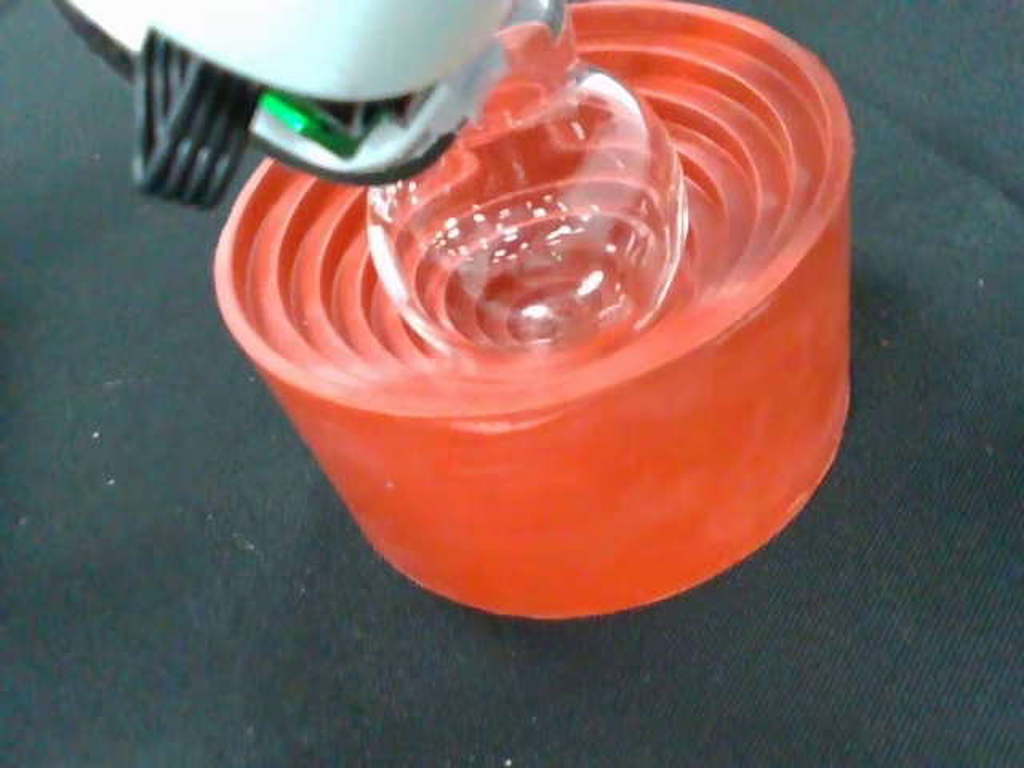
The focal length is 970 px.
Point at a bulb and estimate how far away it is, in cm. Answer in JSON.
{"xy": [535, 240], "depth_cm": 14.2}
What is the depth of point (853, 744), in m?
0.128
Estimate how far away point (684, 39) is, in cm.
16.7
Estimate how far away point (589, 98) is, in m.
0.142
